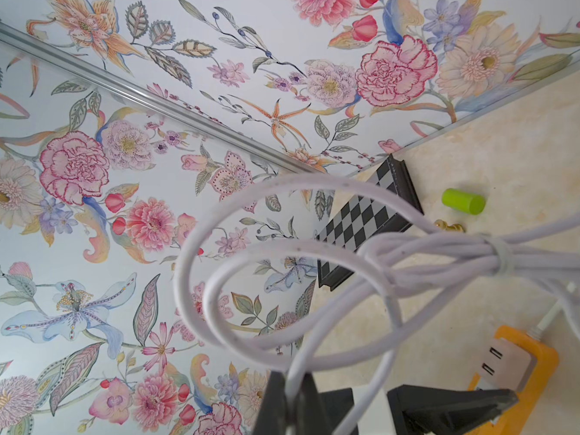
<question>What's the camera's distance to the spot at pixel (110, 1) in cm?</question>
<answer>53.3</answer>
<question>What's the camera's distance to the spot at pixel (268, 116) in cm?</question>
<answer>73.6</answer>
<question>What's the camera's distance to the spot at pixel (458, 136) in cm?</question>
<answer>53.4</answer>
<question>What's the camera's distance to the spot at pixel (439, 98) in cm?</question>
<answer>53.8</answer>
